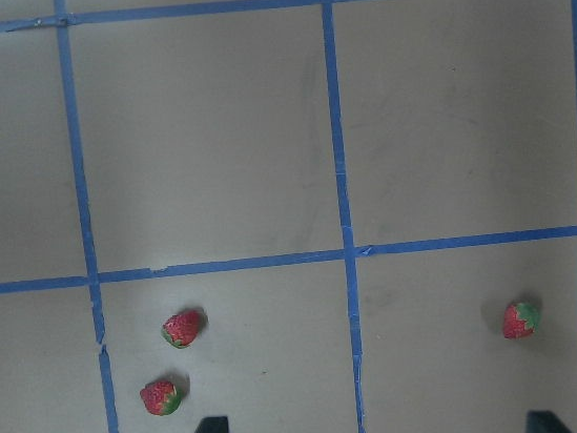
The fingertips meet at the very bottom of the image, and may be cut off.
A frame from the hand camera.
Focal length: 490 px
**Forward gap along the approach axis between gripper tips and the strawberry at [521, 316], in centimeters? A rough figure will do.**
The strawberry at [521, 316]: 29 centimeters.

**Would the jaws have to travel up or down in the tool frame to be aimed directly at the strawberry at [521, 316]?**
Move the gripper down.

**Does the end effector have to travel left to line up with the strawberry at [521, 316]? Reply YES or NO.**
NO

